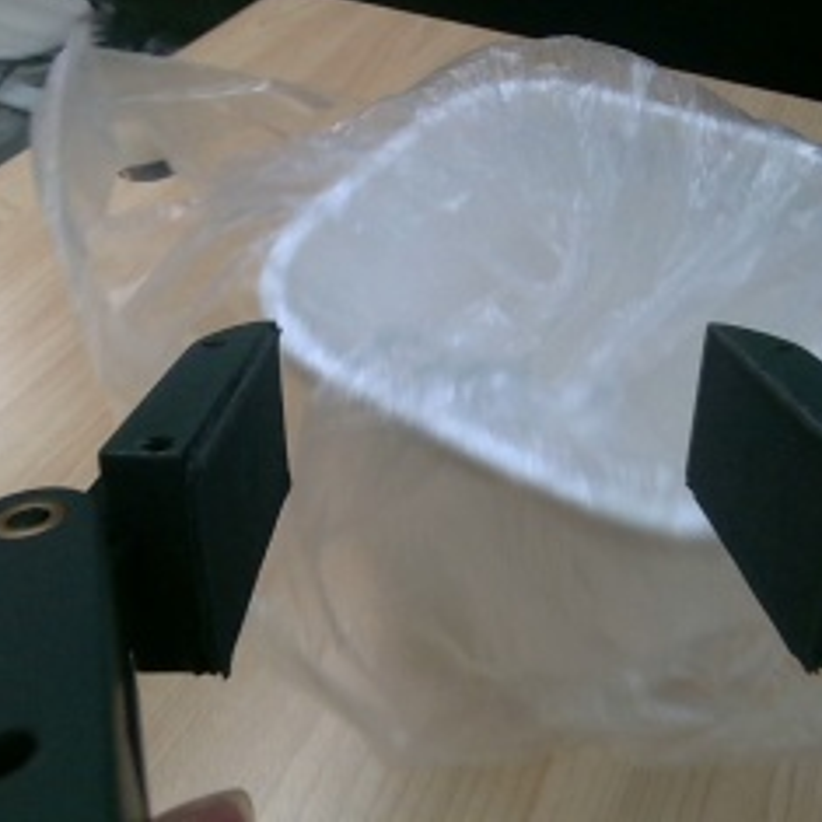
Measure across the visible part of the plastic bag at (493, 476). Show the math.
Actual size ≈ 21.6 cm
Edges: (493, 50), (493, 757)
Apparent size = 757 − 50 = 707 px
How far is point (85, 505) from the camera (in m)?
0.074
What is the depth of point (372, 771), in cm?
24.3
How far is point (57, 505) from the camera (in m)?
0.075
